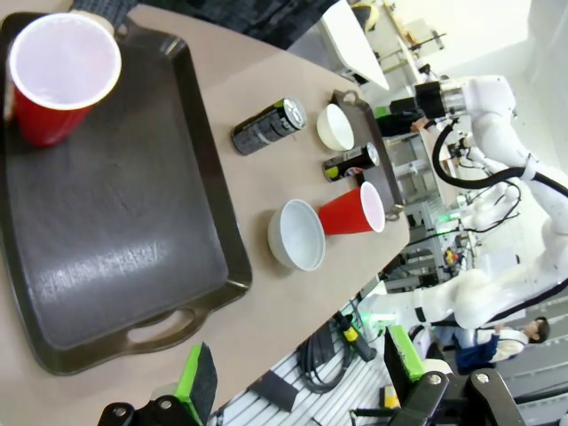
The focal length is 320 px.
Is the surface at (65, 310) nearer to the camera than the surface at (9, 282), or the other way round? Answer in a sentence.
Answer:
Looking at the surface at (9, 282) and the surface at (65, 310), the camera sits closer to the surface at (9, 282).
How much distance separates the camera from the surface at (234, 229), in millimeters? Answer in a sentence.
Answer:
The camera is separated from the surface at (234, 229) by 418 mm.
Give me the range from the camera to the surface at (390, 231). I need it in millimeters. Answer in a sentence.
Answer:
The surface at (390, 231) appears at a camera distance of 951 mm.
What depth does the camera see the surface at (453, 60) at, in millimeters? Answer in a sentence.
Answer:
Judging by eye, the surface at (453, 60) is 3410 mm from the camera.
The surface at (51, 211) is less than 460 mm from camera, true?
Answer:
yes
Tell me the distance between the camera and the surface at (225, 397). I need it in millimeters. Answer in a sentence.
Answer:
The distance from the camera to the surface at (225, 397) is 368 mm.
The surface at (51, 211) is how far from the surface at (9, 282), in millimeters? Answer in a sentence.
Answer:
The surface at (9, 282) and the surface at (51, 211) are 84 mm apart.
